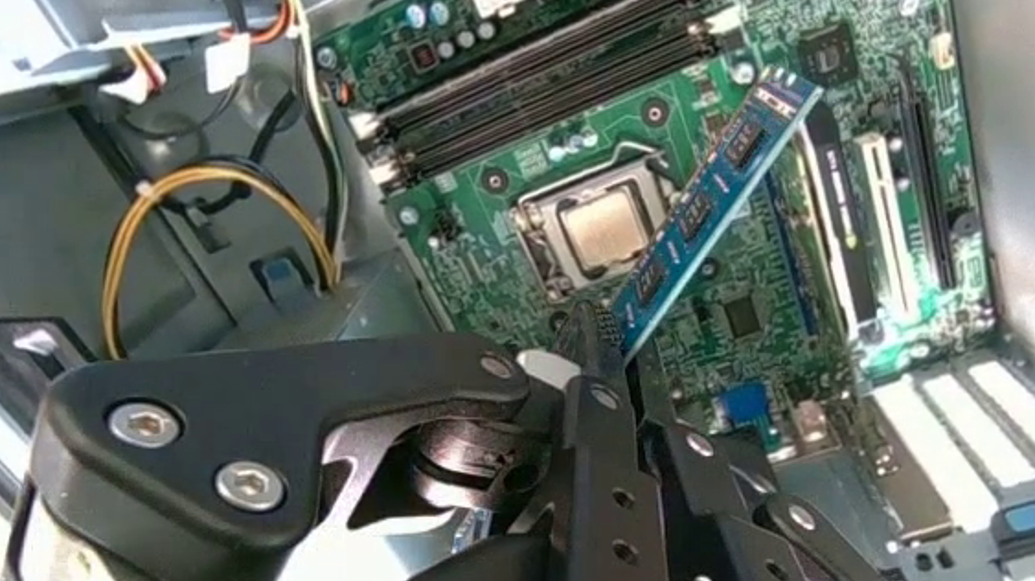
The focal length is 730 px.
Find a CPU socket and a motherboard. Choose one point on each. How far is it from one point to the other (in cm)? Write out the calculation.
CPU socket: pixel (587, 225), depth ≈ 32.9 cm
Motherboard: pixel (539, 105), depth ≈ 30.6 cm
Difference in the image plane ≈ 5.0 cm
Depth difference = 32.9 − 30.6 = 2.3 cm
Total distance = √(difference in the image plane² + depth difference²) = √(5.0² + 2.3²) = 5.5 cm
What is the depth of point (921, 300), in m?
0.345
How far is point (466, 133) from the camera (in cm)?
31.2
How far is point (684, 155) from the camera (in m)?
0.317
